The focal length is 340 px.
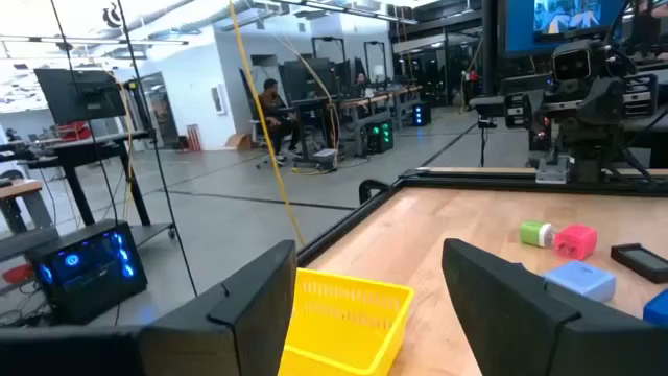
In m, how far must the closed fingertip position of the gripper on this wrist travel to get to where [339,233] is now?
0.486

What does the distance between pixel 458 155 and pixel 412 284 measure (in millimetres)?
3846

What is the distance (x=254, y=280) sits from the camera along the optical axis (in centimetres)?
7.6

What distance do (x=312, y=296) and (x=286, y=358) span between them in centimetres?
10.7

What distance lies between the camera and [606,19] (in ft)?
3.631

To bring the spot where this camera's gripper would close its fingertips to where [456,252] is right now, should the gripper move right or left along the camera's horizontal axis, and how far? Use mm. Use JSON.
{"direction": "right", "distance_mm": 24}

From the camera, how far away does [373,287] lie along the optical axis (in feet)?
1.153

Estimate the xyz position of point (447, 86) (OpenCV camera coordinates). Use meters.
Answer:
(1.925, -1.839, 5.877)

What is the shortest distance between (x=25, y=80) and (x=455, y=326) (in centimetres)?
574.0

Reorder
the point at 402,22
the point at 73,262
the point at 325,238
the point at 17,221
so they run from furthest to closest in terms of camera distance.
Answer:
the point at 402,22 → the point at 17,221 → the point at 73,262 → the point at 325,238

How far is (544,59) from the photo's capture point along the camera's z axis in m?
1.079

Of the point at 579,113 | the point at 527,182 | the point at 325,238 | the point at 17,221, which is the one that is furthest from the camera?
the point at 17,221

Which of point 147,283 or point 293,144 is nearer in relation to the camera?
point 147,283

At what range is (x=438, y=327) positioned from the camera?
1.154 feet

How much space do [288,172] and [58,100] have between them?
273.6cm

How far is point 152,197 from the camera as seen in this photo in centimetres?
419.9

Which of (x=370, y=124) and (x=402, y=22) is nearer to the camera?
(x=370, y=124)

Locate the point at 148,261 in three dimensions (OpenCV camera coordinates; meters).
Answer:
(-1.480, 0.550, 2.645)

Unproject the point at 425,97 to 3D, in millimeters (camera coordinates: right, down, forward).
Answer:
(1567, -1664, 5977)

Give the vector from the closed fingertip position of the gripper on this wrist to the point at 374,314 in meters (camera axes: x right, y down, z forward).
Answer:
(0.029, 0.111, 0.247)

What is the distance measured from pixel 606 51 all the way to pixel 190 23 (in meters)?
6.571

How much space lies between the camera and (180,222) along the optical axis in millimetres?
3336

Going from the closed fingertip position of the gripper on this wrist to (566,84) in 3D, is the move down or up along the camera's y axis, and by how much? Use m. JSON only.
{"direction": "up", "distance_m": 0.178}

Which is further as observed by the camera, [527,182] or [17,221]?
[17,221]

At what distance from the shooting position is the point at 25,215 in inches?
91.59

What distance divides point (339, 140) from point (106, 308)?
355.1 centimetres

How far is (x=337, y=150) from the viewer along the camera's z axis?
4.560 m
